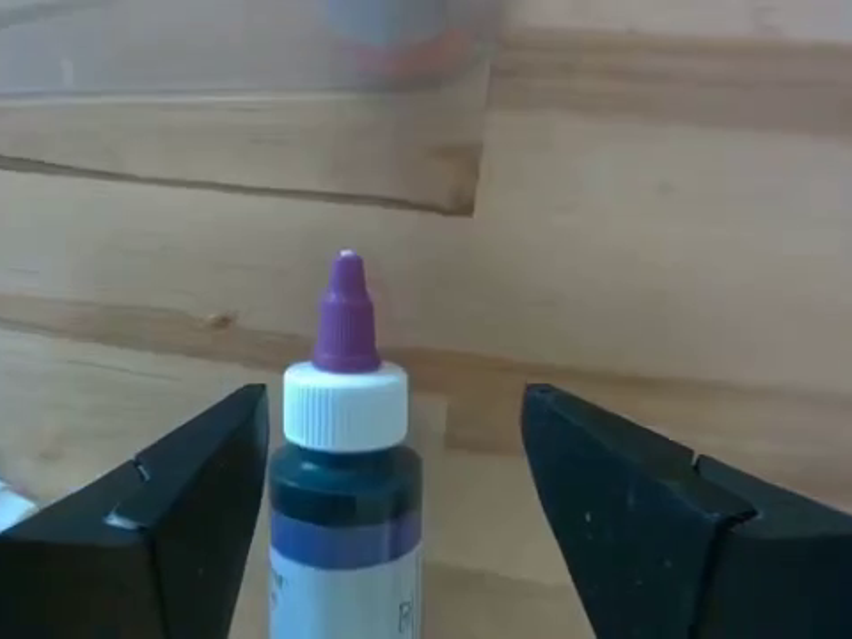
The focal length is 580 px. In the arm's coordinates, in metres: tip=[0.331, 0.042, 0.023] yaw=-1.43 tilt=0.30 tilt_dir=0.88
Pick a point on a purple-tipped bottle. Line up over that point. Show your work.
Purple-tipped bottle: pixel (347, 485)
Spot straight below the gripper: (427, 375)
Error right in the picture ≈ -0.012 m
Error up in the picture ≈ -0.013 m
Picture right, in the arm's axes = (cos(yaw), sin(yaw)) = (cos(-1.43), sin(-1.43)) = (0.140, -0.990)
Picture up, in the arm's axes = (-sin(yaw), cos(yaw)) = (0.990, 0.140)
Move = error right × picture right + error up × picture up = -0.012 × (0.140, -0.990) + (-0.013) × (0.990, 0.140) = (-0.015, 0.010) m
Goal = tip + move = (0.331, 0.042) + (-0.015, 0.010) = (0.316, 0.052) m
Distance to move = √((-0.015)² + 0.010²) = 0.018 m
Lined up before the move (within 0.02 m)? 0.018 < 0.02, so yes
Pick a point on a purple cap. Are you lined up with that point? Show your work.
Purple cap: pixel (347, 354)
Spot straight below the gripper: (427, 375)
Error right in the picture ≈ -0.014 m
Error up in the picture ≈ 0.010 m
Picture right, in the arm's axes = (cos(yaw), sin(yaw)) = (cos(-1.43), sin(-1.43)) = (0.140, -0.990)
Picture up, in the arm's axes = (-sin(yaw), cos(yaw)) = (0.990, 0.140)
Move = error right × picture right + error up × picture up = -0.014 × (0.140, -0.990) + 0.010 × (0.990, 0.140) = (0.008, 0.015) m
Goal = tip + move = (0.331, 0.042) + (0.008, 0.015) = (0.339, 0.057) m
Distance to move = √(0.008² + 0.015²) = 0.017 m
Lined up (within 0.02 m)? 0.017 < 0.02, so yes
